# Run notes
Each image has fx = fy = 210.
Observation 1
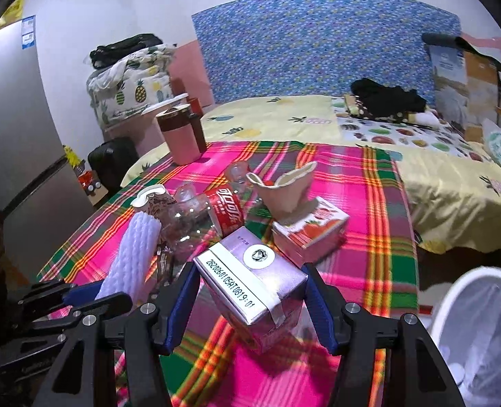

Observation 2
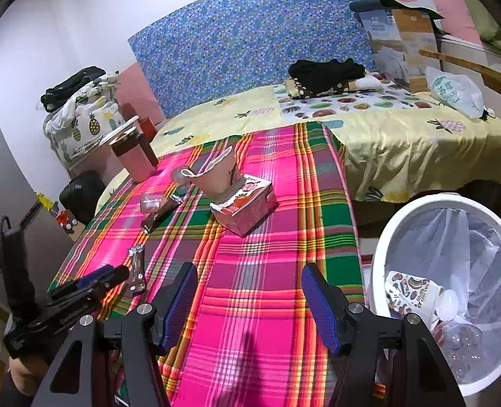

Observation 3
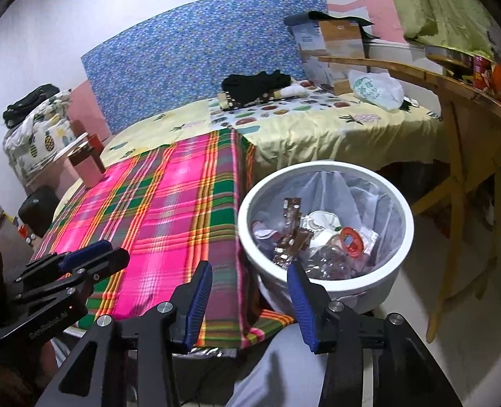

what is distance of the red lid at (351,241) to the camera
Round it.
about 27 cm
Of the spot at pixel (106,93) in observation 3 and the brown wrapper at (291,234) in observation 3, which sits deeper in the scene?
the spot at pixel (106,93) in observation 3
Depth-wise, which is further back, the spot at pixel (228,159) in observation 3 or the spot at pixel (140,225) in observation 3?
the spot at pixel (228,159) in observation 3
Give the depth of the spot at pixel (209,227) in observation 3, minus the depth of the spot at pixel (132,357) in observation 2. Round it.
24 cm
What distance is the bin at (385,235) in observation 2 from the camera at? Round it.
about 19 cm
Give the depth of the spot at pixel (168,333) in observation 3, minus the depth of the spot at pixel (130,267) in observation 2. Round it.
-21 cm
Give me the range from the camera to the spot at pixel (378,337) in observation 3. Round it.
about 6 cm
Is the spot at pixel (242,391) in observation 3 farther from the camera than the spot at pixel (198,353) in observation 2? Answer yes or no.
yes
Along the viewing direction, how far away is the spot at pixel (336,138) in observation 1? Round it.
about 67 cm
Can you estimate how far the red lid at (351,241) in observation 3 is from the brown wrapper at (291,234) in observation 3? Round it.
about 9 cm
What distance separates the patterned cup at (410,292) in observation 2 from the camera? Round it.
about 16 cm
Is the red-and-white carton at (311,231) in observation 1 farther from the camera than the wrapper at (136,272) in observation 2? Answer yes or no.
no
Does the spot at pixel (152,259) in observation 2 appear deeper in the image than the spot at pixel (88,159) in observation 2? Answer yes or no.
no
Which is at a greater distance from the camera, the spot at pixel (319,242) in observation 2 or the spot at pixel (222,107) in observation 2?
the spot at pixel (222,107) in observation 2
